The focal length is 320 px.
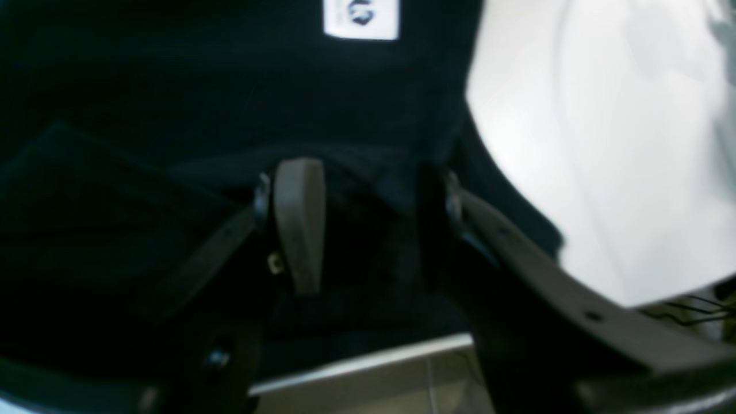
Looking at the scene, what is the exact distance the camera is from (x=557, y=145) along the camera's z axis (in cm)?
17.0

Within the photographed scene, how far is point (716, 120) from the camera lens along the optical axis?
0.189 meters

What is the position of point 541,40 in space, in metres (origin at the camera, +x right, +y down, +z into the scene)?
(0.094, -0.090, 0.169)

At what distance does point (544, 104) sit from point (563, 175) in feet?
0.129

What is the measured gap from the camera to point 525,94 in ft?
0.548

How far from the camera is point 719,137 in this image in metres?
0.189

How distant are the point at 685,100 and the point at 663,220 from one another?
0.243ft

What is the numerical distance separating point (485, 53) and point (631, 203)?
11.8cm

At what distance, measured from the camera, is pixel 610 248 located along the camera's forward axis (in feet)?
0.570

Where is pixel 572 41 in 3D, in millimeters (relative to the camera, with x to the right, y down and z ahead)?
(113, -92, 173)

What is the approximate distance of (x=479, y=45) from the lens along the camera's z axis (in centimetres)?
16.3

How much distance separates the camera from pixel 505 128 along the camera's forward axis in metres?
0.165

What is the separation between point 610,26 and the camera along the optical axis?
0.581 ft

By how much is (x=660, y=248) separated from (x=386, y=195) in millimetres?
169
